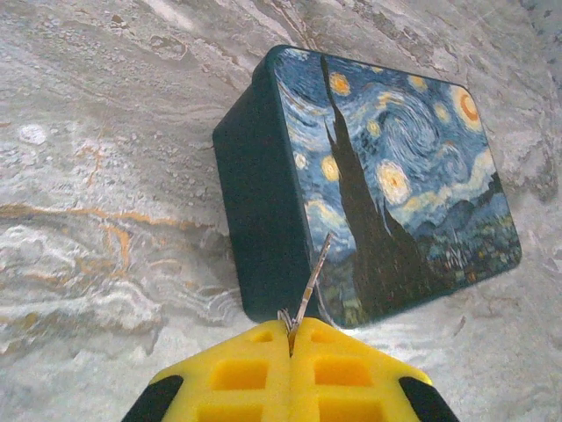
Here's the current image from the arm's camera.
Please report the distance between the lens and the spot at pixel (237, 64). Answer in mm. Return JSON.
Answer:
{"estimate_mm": 233}
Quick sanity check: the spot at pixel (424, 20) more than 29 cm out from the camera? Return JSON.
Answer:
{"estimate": true}
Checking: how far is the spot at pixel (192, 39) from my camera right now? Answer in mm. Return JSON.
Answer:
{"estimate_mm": 219}
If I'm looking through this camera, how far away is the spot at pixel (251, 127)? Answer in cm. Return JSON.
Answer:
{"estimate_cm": 16.3}
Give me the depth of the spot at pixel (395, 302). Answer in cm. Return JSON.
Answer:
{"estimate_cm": 15.2}
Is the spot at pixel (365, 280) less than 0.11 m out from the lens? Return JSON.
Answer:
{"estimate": false}
